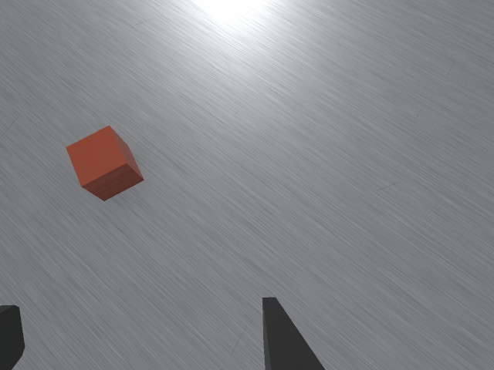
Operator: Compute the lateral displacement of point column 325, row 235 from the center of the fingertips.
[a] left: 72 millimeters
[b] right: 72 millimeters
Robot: [b]
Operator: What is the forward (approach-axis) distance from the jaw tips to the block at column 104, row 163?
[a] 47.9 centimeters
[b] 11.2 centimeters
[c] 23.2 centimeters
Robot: [b]
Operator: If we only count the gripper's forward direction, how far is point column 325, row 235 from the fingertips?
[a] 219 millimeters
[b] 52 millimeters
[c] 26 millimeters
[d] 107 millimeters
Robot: [d]
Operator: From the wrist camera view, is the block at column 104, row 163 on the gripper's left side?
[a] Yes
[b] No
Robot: [a]
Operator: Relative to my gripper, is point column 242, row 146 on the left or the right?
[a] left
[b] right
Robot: [b]
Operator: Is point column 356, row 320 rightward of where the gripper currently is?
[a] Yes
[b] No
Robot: [a]
